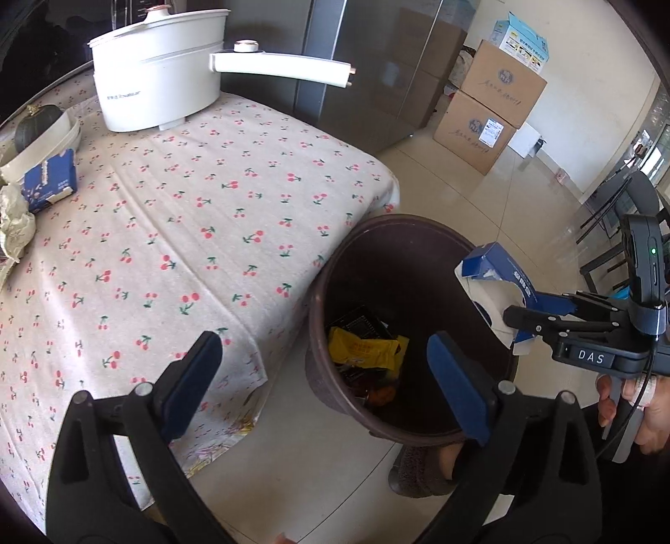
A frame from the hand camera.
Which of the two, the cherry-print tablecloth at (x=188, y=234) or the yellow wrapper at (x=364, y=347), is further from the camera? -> I think the yellow wrapper.
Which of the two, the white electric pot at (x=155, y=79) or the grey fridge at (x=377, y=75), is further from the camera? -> I think the grey fridge.
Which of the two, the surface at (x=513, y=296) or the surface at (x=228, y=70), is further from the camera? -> I think the surface at (x=228, y=70).
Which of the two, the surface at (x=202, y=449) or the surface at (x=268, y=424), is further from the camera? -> I think the surface at (x=268, y=424).
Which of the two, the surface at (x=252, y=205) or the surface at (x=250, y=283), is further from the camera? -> I think the surface at (x=252, y=205).
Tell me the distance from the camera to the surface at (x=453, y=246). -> That's 311 mm.
